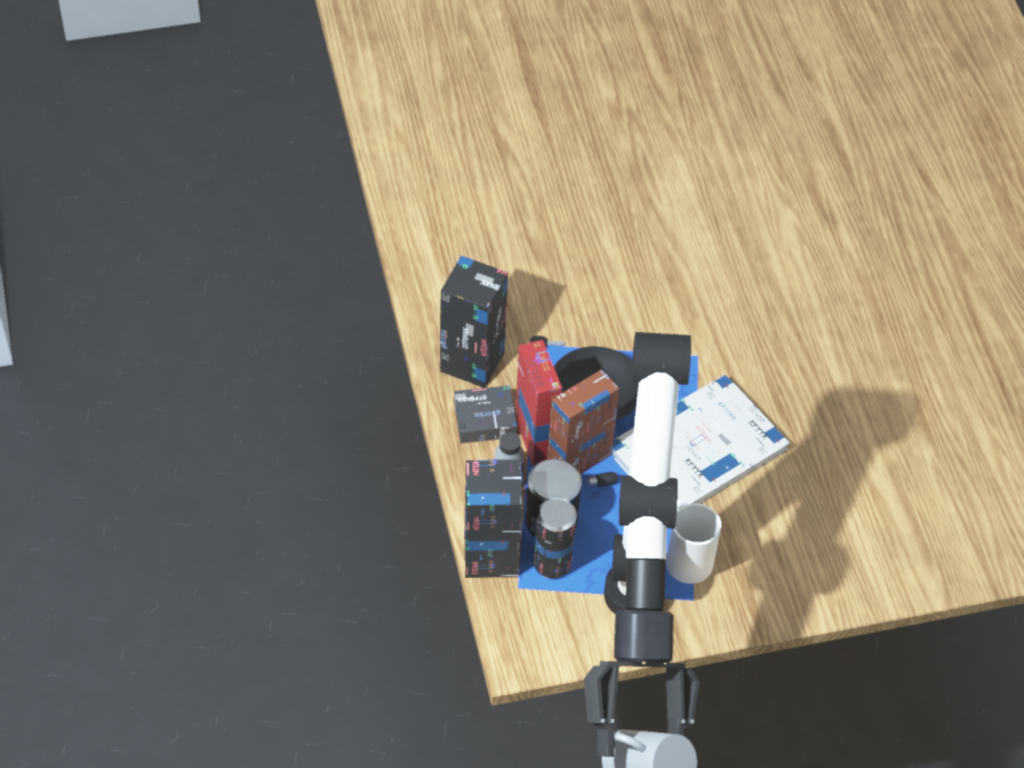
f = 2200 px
The surface at [444, 533] has a depth from the camera of 3.89 m.
The segment joining the mug near [650, 751] and the box near [473, 321] has a length of 0.75 m.
The distance of the can near [554, 538] from the surface at [505, 238] is about 0.63 m.
Between the surface at [651, 646] and the surface at [988, 730], the nearer to the camera turns out to be the surface at [651, 646].
In the depth comparison of the surface at [505, 238] and the can near [554, 538], the closer one is the can near [554, 538].
